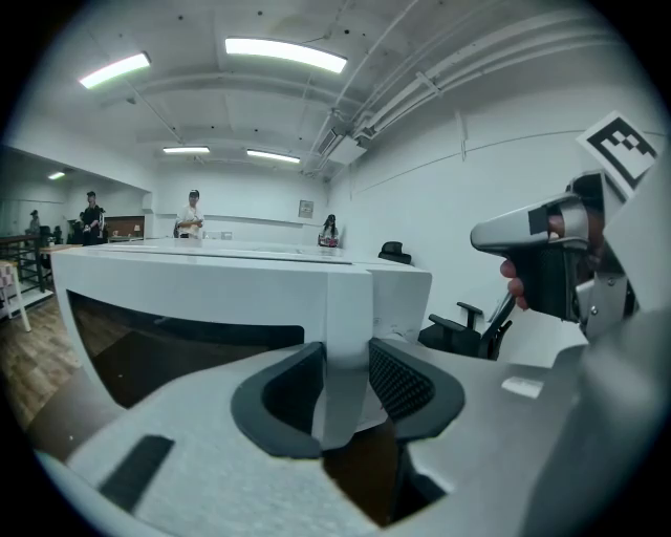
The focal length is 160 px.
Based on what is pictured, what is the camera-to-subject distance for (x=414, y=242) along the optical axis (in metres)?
1.820

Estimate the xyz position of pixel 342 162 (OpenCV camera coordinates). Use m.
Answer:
(0.062, -2.297, 3.104)

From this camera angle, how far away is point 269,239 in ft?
14.537

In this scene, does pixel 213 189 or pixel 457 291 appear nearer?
pixel 457 291

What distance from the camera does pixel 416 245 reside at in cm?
179.4

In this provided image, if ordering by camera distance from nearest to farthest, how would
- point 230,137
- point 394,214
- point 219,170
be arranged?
point 394,214 → point 230,137 → point 219,170

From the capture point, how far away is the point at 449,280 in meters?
1.394

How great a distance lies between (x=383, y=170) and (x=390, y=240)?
4.115 ft

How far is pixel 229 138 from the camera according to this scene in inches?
101.33

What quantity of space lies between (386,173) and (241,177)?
12.691ft

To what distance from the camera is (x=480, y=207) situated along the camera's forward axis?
1.095 meters

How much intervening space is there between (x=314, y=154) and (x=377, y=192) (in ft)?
6.990

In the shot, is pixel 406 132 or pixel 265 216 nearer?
pixel 406 132

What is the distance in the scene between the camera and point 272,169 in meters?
3.939

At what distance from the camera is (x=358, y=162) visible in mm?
3160

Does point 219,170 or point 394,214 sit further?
point 219,170

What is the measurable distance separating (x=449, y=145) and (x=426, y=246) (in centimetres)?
121.5

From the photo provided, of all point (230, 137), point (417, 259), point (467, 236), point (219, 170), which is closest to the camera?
point (467, 236)

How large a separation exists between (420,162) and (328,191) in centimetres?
346.5

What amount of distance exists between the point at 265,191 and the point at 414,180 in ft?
12.920

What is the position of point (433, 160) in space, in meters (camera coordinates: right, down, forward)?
(1.116, -1.260, 1.516)

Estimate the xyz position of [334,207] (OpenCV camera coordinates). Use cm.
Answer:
(-12.2, -163.3, 417.2)

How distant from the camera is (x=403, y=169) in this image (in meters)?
1.970
